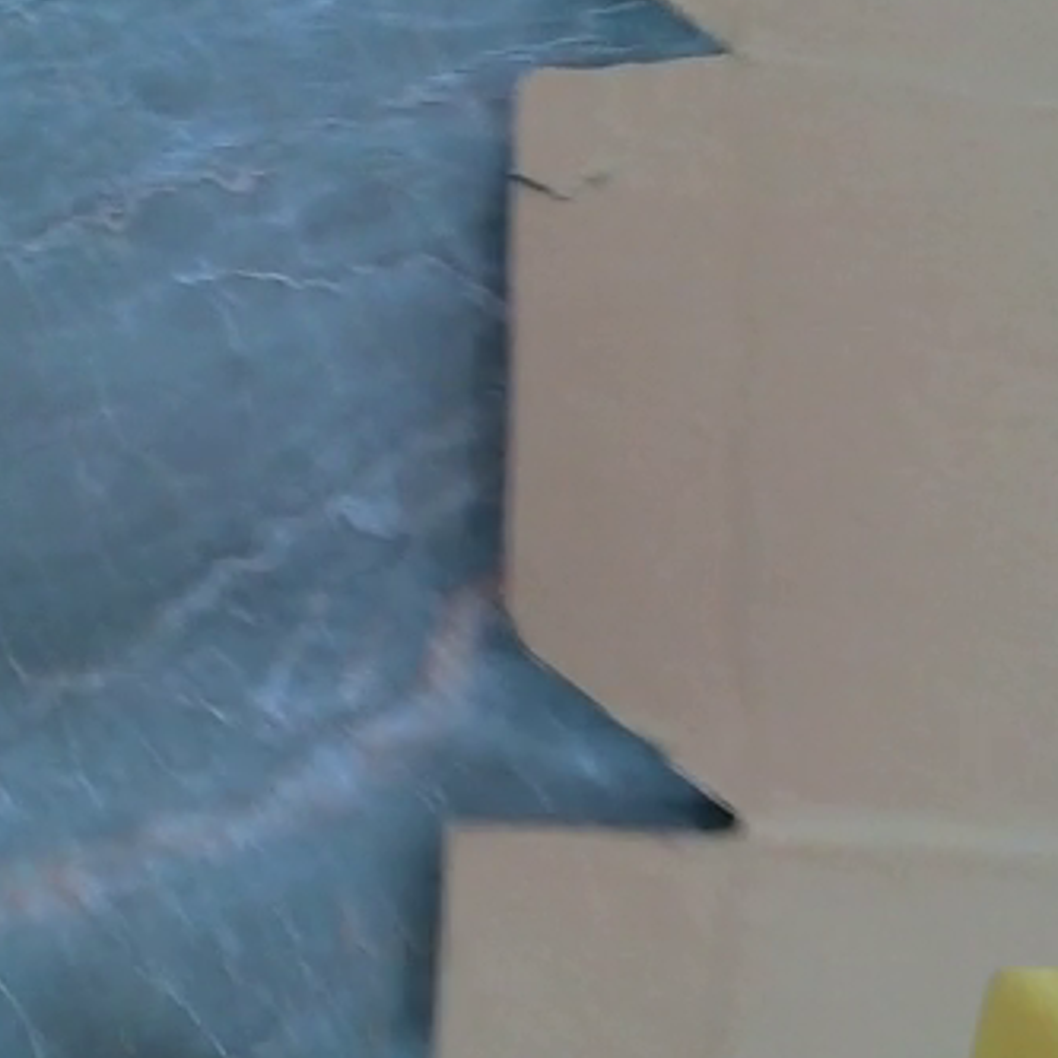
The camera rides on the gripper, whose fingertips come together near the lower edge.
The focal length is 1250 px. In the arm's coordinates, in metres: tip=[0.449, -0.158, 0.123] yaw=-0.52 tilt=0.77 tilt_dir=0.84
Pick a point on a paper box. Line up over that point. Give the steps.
Paper box: pixel (976, 433)
Where the gripper would land: (337, 982)
Error right in the picture ≈ 0.122 m
Error up in the picture ≈ 0.101 m
Picture right, in the arm's axes = (cos(yaw), sin(yaw)) = (cos(-0.52), sin(-0.52)) = (0.868, -0.497)
Picture up, in the arm's axes = (-sin(yaw), cos(yaw)) = (0.497, 0.868)
Move = error right × picture right + error up × picture up = 0.122 × (0.868, -0.497) + 0.101 × (0.497, 0.868) = (0.156, 0.027) m
Goal = tip + move = (0.449, -0.158) + (0.156, 0.027) = (0.605, -0.131) m
Distance to move = √(0.156² + 0.027²) = 0.158 m
Already lined up (within 0.02 m)? 0.158 ≥ 0.02, so no
